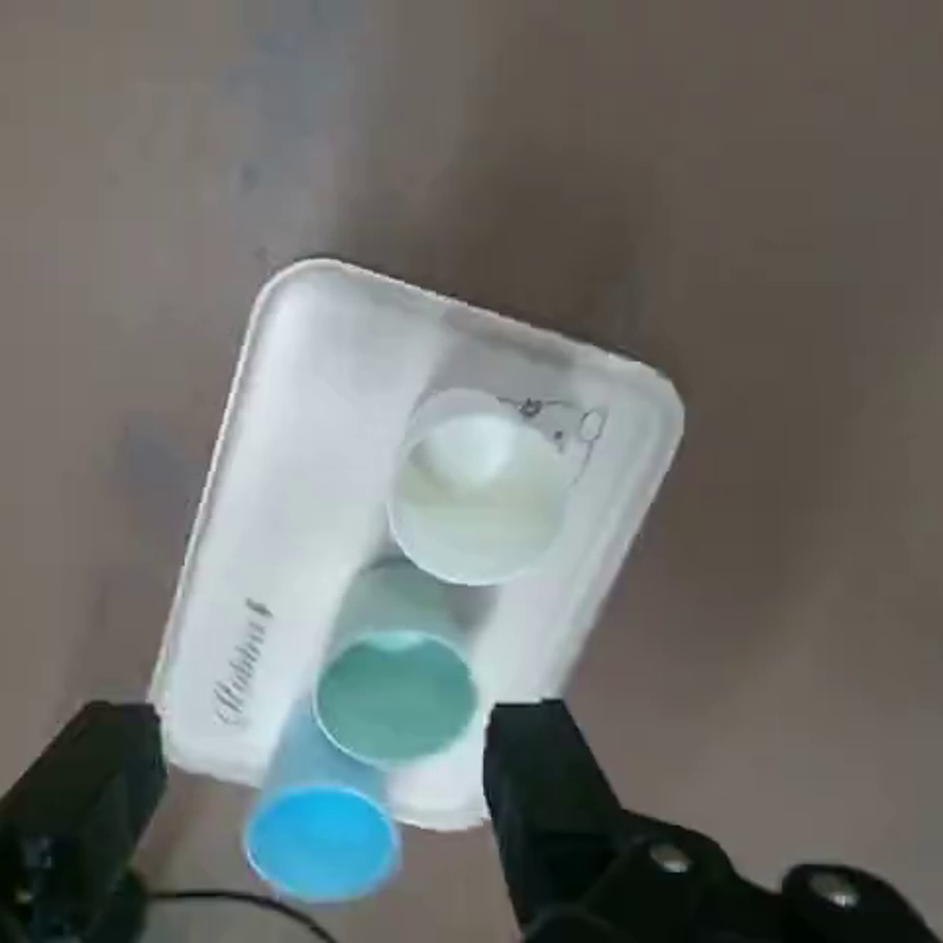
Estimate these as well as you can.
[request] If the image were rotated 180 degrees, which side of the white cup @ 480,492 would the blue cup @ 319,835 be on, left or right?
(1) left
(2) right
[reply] (2) right
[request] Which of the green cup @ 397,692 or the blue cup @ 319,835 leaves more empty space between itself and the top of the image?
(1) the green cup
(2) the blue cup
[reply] (2) the blue cup
